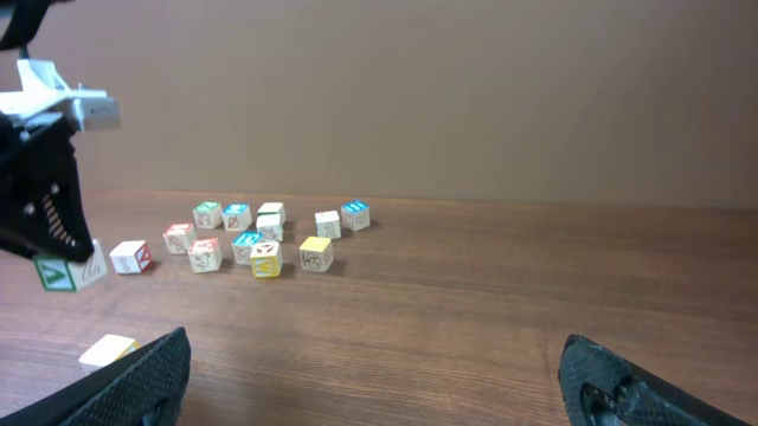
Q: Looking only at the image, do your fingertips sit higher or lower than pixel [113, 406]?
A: higher
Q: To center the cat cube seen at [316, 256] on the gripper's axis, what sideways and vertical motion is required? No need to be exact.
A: 70 mm left; 161 mm down
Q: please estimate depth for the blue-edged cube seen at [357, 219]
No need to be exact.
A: 538 mm
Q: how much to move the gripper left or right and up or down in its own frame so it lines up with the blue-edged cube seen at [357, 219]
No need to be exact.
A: 28 mm left; 161 mm down
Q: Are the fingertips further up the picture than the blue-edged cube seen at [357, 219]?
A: no
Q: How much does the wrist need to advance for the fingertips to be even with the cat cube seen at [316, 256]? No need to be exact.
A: 314 mm
